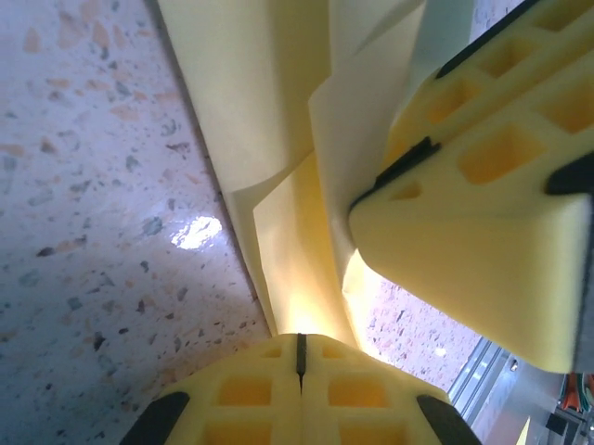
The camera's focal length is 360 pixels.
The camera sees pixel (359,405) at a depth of 7.1 centimeters.
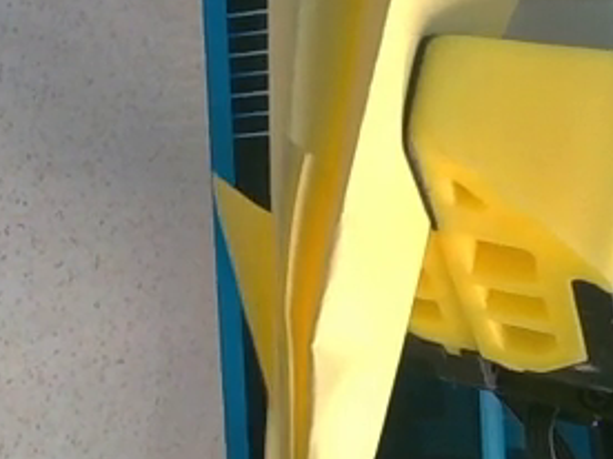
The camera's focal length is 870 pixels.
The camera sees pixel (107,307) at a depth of 51.3 centimeters.
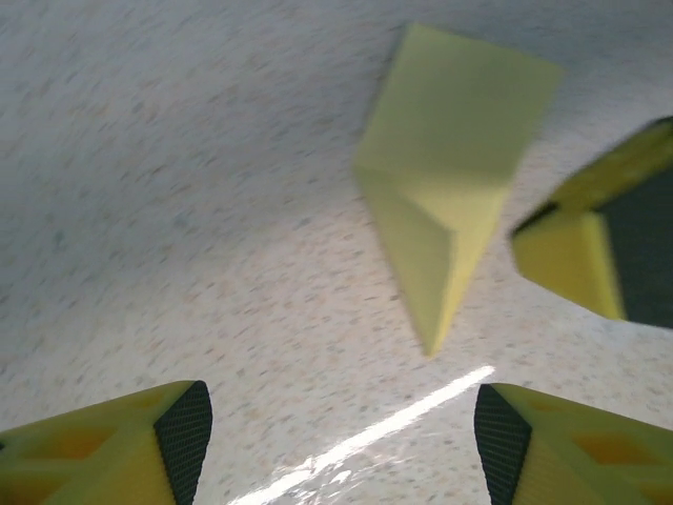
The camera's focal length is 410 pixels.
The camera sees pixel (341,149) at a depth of 26.4 centimeters.
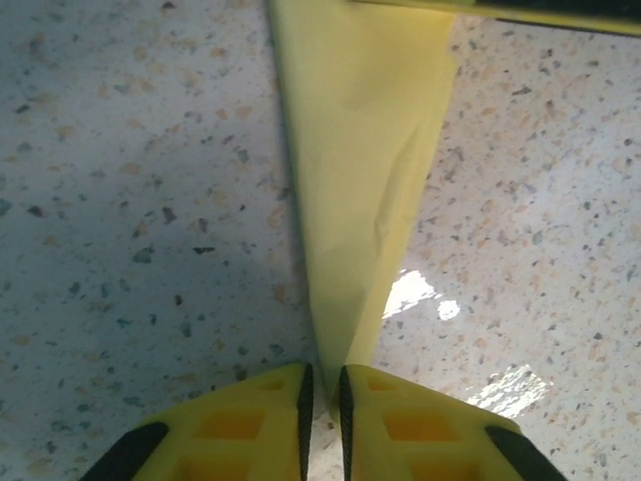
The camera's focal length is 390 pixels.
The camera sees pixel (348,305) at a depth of 9.2 centimeters.
